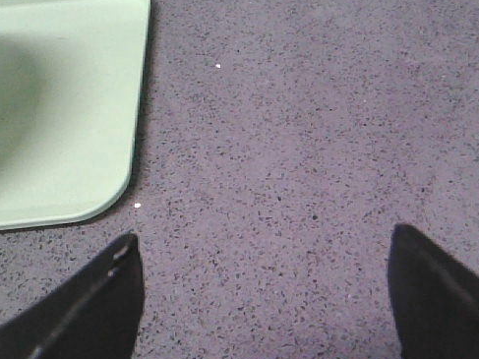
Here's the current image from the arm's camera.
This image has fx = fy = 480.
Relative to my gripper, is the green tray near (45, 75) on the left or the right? left
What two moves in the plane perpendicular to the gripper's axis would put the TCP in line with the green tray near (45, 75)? 18.8 centimetres to the left; 2.8 centimetres down
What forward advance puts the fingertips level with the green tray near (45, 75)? 30.3 centimetres
